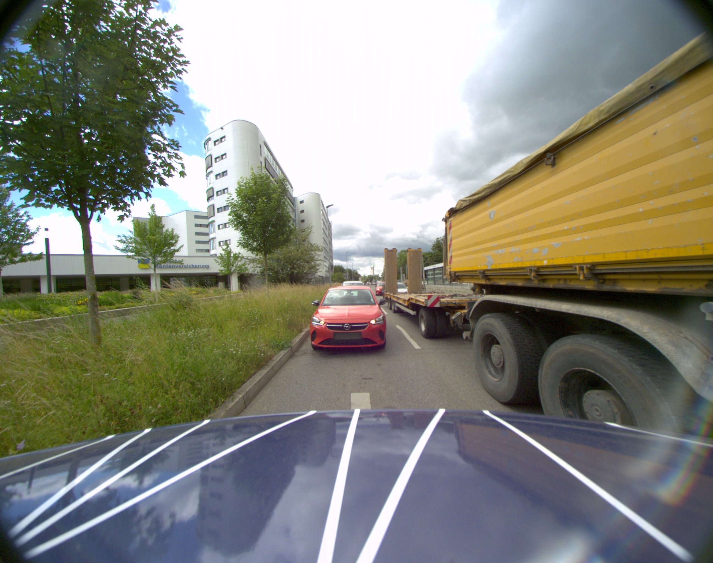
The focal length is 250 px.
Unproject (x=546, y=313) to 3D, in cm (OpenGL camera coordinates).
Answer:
(196, -30, -260)

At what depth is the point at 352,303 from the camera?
27.6 feet

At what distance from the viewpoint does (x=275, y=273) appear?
2053 cm

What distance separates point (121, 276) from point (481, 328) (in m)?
51.0

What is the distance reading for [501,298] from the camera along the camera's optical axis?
9.36 ft

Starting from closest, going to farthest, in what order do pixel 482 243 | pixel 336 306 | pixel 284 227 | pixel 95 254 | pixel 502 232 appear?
1. pixel 502 232
2. pixel 482 243
3. pixel 336 306
4. pixel 284 227
5. pixel 95 254

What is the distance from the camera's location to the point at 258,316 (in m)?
7.50

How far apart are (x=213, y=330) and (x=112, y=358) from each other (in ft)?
8.39

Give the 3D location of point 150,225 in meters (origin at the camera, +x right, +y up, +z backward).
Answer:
(-13.75, 3.92, -16.64)

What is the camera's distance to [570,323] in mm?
2084

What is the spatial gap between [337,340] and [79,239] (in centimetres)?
445

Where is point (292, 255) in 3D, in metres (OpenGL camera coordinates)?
(-5.86, 2.57, -22.30)

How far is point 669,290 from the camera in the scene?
125 cm

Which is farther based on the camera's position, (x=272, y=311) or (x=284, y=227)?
(x=284, y=227)

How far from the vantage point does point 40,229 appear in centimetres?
1446

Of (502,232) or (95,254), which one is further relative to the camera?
(95,254)

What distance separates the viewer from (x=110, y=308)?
13183 millimetres

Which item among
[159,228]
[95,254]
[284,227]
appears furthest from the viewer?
[95,254]

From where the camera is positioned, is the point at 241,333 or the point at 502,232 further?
the point at 241,333

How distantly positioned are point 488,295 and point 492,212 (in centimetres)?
103

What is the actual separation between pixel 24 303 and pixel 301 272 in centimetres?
1387

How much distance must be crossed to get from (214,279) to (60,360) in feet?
147

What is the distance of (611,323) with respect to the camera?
2.01 metres
